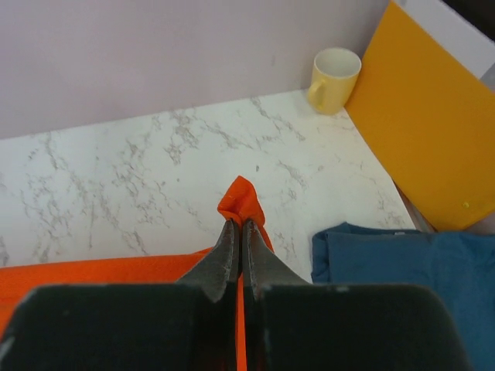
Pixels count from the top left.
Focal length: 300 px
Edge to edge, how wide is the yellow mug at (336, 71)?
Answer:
7.7 cm
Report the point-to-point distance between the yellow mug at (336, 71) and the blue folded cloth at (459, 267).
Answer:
37.3 cm
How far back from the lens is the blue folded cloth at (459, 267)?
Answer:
41.1 cm
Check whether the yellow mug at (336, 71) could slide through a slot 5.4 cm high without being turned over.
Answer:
No
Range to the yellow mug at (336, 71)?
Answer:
55.0 cm
